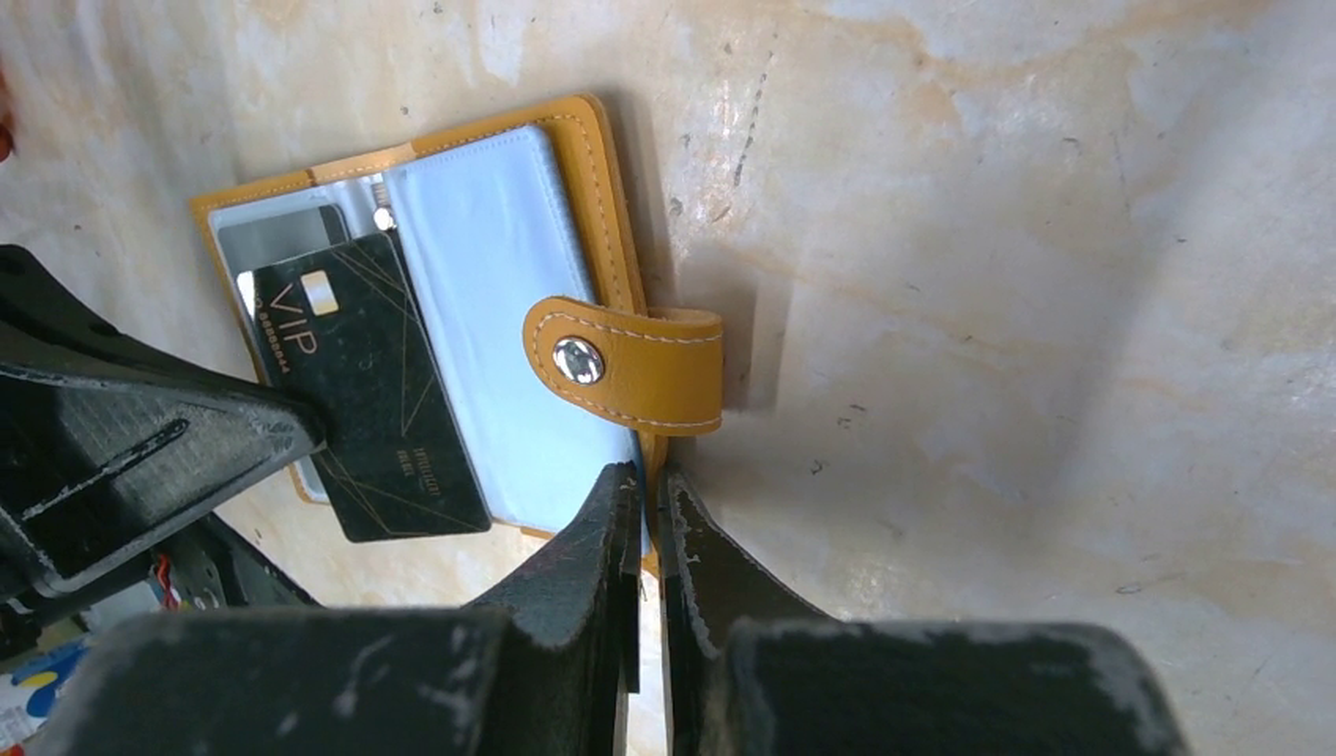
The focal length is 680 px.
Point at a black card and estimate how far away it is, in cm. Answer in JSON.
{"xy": [341, 337], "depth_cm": 18.3}
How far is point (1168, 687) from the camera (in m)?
0.106
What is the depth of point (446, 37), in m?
0.145
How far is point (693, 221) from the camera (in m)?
0.126
